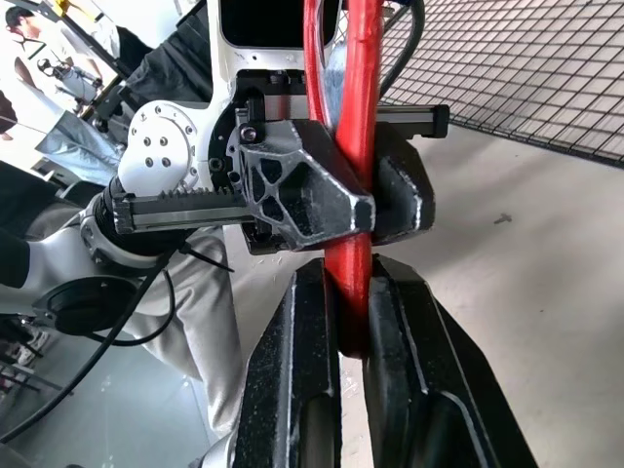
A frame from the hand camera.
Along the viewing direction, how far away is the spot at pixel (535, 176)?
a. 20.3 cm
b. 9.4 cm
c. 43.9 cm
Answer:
a
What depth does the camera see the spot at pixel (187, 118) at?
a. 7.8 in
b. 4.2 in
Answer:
a
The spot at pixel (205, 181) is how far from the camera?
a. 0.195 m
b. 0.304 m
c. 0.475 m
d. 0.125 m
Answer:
a
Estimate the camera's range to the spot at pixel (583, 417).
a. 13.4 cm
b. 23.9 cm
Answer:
a
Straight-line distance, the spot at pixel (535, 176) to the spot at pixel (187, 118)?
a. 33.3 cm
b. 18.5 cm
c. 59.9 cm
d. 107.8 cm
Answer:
b
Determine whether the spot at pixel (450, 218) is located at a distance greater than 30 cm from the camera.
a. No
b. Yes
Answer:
a
